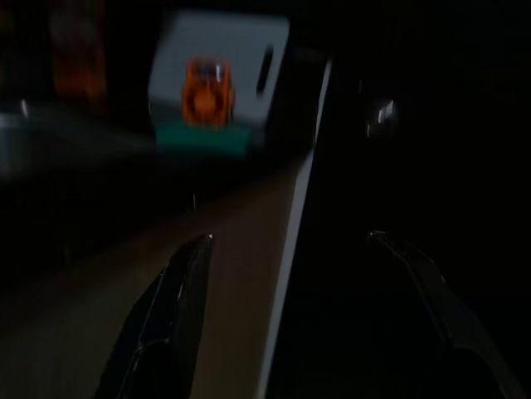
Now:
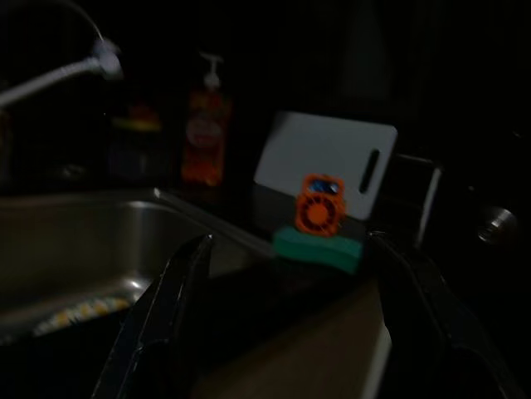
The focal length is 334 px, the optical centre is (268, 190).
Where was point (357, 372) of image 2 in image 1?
[266, 268]
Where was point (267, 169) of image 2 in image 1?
[160, 78]
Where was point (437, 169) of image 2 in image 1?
[329, 62]
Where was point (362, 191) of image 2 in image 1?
[258, 92]
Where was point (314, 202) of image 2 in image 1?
[200, 87]
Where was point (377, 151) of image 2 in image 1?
[271, 48]
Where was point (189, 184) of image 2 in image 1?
[66, 95]
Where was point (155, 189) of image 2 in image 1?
[23, 102]
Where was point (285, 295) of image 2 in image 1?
[167, 176]
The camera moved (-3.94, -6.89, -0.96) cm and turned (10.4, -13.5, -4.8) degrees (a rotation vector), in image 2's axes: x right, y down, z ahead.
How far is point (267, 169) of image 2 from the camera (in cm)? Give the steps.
In image 1: (160, 78)
Lens distortion: small
Corrected for the turn = (160, 78) rotated by (-10.4, 13.5, 4.8) degrees = (251, 141)
Disparity in y = 141 - 169 = -28 px
Pixels from centre = 141 - 190 = -49 px
Depth = (focal length * move down - pixels from centre * move ahead) / disparity = (334 * (-6.89) - (-49) * (-0.96)) / (-28) = (-2301.26 - 47.04) / (-28) = -2348.3 / (-28) = 83.9 cm
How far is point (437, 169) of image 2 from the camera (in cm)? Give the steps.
In image 1: (329, 62)
Lens distortion: small
Corrected for the turn = (329, 62) rotated by (-10.4, 13.5, 4.8) degrees = (419, 130)
Disparity in y = 130 - 169 = -39 px
Pixels from centre = 130 - 190 = -60 px
Depth = (focal length * move down - pixels from centre * move ahead) / disparity = (334 * (-6.89) - (-60) * (-0.96)) / (-39) = (-2301.26 - 57.6) / (-39) = -2358.86 / (-39) = 60.5 cm
